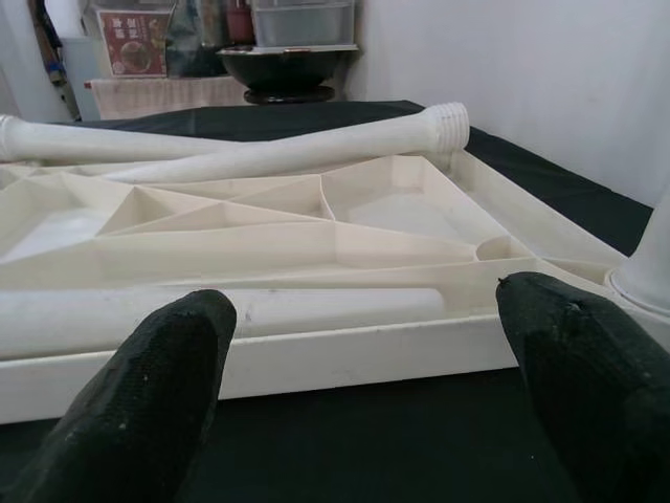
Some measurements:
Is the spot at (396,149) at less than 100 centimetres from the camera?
Yep.
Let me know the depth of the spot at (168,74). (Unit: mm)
Around 1384 millimetres.
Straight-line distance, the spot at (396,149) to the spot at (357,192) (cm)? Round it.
About 7 centimetres.
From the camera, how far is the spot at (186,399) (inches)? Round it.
About 3 inches from the camera.
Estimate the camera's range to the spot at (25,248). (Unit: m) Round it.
The camera is 0.34 metres from the spot at (25,248).
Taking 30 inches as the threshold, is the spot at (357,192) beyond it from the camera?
Nope.
